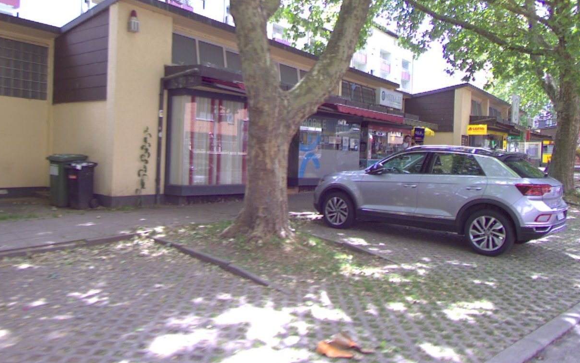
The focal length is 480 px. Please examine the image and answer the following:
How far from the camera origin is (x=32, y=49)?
10.4 metres

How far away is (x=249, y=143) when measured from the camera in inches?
262

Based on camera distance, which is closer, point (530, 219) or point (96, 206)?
point (530, 219)

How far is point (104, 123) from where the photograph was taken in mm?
9528

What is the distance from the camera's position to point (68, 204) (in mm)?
9460

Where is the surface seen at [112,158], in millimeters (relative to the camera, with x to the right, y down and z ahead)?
(-3601, -432, 9317)

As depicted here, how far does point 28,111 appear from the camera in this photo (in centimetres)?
1046

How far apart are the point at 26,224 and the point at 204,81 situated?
4483mm

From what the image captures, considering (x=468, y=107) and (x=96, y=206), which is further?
(x=468, y=107)

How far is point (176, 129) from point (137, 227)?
3657 millimetres

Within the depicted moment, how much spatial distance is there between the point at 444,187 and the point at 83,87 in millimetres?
7531

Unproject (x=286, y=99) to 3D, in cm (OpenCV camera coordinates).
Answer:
(-6, -108, 650)

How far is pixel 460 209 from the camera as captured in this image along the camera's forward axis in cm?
758

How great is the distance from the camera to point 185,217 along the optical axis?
823 cm

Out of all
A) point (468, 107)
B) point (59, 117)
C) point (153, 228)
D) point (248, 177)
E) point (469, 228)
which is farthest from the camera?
point (468, 107)

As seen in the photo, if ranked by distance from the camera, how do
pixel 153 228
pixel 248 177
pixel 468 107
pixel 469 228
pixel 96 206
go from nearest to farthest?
pixel 248 177 → pixel 153 228 → pixel 469 228 → pixel 96 206 → pixel 468 107

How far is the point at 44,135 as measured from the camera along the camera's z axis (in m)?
10.8

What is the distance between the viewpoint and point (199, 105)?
1045 cm

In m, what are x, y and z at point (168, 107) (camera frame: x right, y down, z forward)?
(-2.70, -1.58, 10.29)

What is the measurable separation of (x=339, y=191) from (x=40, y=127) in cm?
718

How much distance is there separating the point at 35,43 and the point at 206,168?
193 inches

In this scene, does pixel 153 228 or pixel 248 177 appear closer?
pixel 248 177

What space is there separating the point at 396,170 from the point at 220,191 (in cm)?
426
